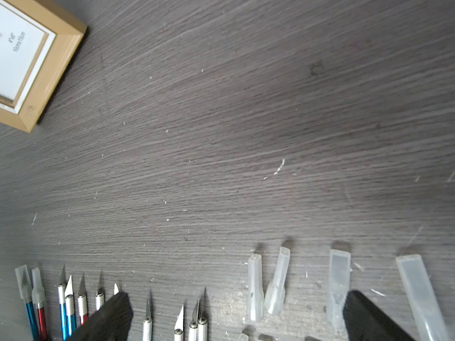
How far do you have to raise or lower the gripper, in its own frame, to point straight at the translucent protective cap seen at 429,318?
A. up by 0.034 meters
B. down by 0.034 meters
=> B
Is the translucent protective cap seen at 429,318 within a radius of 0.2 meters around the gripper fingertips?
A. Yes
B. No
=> A
